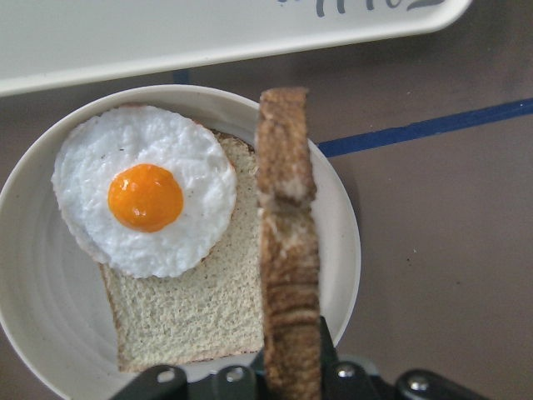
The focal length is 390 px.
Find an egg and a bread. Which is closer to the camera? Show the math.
Egg: pixel (146, 196), depth ~ 18.8 cm
Bread: pixel (288, 251), depth ~ 9.5 cm
Comparison: 9.5 < 18.8
Answer: bread
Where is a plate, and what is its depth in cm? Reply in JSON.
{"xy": [33, 275], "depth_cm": 20.9}
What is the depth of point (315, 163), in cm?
20.7
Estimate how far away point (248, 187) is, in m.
0.21
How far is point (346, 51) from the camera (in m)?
0.22
